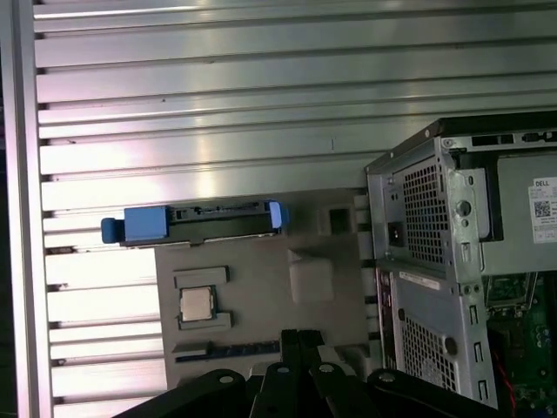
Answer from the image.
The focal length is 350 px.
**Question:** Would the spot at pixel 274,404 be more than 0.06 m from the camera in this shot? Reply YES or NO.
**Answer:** YES

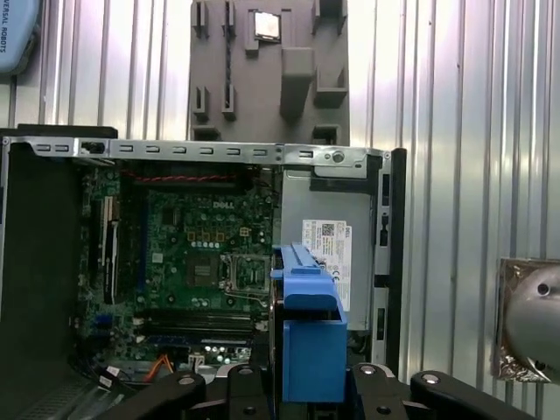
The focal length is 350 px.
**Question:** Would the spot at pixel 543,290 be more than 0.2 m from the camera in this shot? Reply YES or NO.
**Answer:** YES

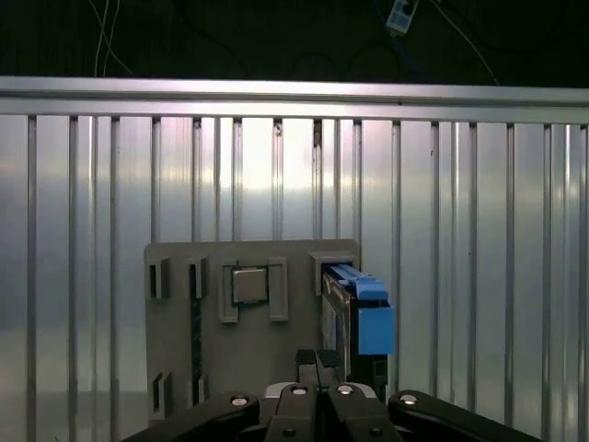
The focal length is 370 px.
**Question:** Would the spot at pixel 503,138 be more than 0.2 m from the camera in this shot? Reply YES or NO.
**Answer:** YES

